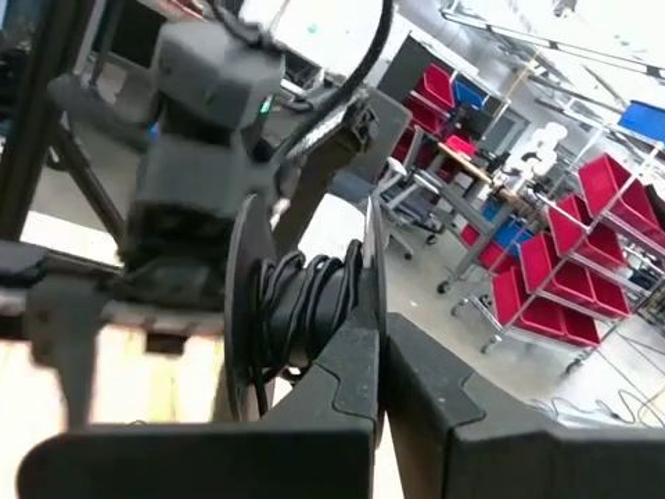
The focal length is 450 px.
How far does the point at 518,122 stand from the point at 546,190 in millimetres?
2010

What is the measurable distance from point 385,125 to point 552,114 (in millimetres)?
2910

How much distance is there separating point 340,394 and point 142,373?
1.931ft

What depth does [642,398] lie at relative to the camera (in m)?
3.90

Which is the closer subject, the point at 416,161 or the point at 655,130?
the point at 655,130

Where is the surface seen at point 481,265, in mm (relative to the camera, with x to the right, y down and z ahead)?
(1207, 129, 3614)

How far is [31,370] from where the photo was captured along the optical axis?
50.3 centimetres

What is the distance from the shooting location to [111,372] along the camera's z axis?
558 millimetres

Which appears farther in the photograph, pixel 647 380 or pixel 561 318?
pixel 647 380

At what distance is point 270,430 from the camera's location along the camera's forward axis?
0.04 metres

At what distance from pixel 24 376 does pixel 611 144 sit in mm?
3598

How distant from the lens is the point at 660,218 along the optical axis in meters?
3.11

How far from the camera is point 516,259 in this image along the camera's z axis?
3379mm

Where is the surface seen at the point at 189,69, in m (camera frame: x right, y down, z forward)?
(-0.069, -0.087, 0.217)

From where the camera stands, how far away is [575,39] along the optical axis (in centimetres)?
450.2

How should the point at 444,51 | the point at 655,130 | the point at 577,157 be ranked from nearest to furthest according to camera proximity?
the point at 655,130 < the point at 577,157 < the point at 444,51

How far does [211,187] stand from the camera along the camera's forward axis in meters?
0.20
